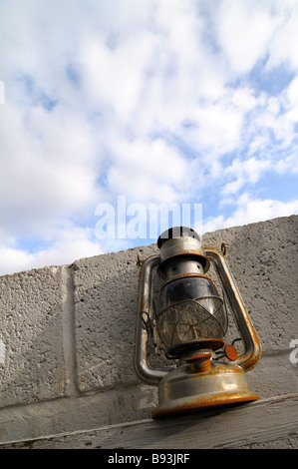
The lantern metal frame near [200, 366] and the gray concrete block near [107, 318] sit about 229 millimeters from each other.
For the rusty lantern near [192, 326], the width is 144 millimeters.
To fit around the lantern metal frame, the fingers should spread 147 millimeters.
